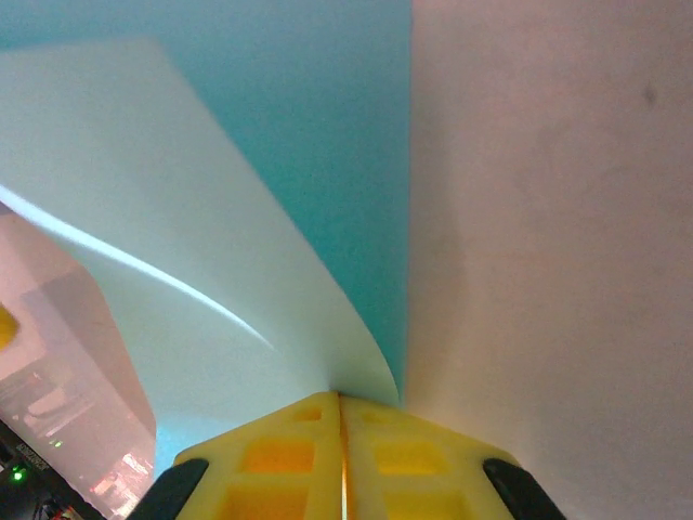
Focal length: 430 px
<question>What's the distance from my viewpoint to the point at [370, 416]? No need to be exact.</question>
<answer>8 cm</answer>
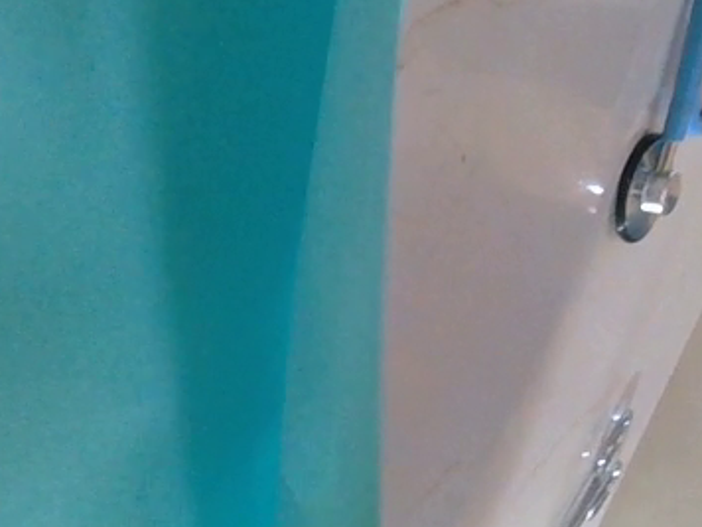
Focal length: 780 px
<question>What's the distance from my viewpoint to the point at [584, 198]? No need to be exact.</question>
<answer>29 cm</answer>
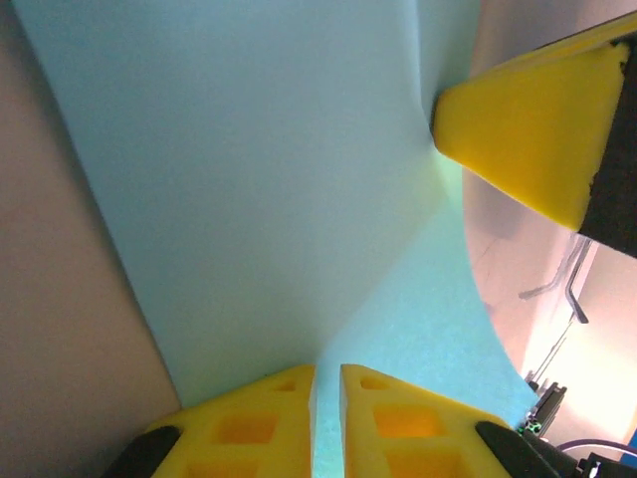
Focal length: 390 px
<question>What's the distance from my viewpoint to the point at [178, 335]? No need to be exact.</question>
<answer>6 cm</answer>
